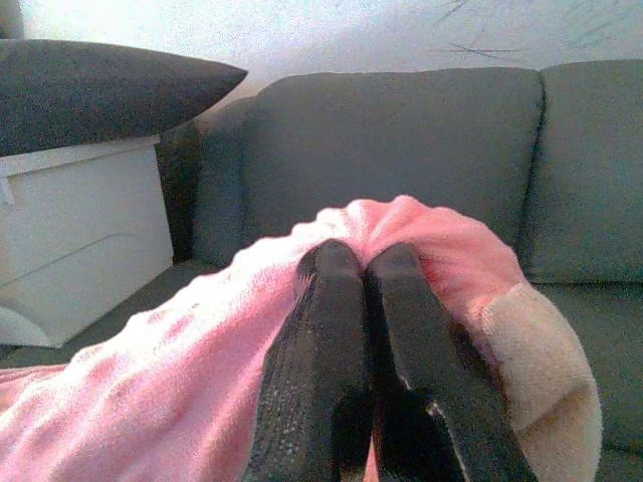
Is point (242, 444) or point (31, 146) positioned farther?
point (31, 146)

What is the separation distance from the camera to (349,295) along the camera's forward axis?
0.073m

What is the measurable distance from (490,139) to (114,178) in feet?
2.004

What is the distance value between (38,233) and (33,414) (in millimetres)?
542

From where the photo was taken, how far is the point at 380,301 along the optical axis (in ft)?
0.239

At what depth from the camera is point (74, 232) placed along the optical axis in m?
0.601

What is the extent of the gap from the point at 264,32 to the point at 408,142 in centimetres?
46.7

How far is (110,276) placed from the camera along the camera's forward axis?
674mm

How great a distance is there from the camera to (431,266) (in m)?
0.104

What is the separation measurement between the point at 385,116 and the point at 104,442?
62.6 cm

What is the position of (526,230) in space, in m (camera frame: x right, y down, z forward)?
(0.325, -0.011, 0.637)

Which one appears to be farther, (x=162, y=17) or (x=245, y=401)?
(x=162, y=17)

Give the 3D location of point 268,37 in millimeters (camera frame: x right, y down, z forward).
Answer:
(-115, -437, 882)

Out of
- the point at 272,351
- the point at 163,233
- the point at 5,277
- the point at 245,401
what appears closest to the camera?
the point at 272,351

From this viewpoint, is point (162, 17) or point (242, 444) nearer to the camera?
point (242, 444)

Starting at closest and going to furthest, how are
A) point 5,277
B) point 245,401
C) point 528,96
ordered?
point 245,401 < point 5,277 < point 528,96

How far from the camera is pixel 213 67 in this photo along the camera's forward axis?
70.1 cm

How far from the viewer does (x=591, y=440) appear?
0.078 metres

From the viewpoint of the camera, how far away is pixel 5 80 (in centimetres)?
47.0

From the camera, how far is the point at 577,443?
77mm

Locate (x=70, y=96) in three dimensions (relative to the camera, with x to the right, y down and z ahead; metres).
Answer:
(-0.332, -0.186, 0.533)

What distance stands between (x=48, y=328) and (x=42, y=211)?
0.166 metres

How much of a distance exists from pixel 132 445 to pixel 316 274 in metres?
0.054
